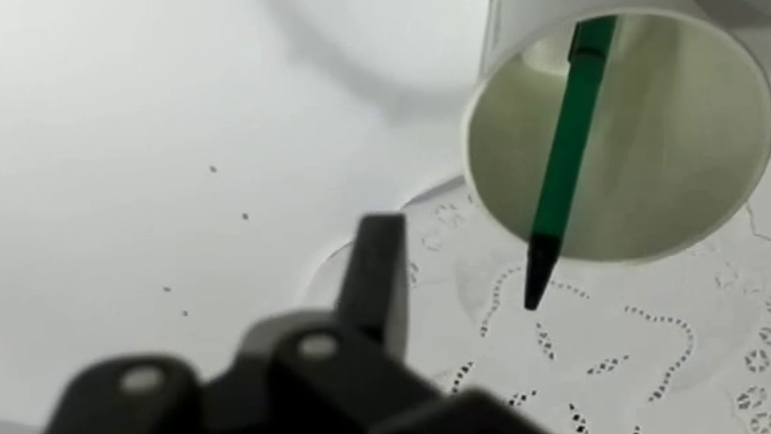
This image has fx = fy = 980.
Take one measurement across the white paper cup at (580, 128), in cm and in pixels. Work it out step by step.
Actual span ≈ 7.9 cm
Edge pixels: (493, 219), (699, 6)
Span in pixels = √((699 − 493)² + (219 − 6)²) = 296 px
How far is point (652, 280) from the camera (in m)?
0.44
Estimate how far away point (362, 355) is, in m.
0.11
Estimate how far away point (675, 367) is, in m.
0.46
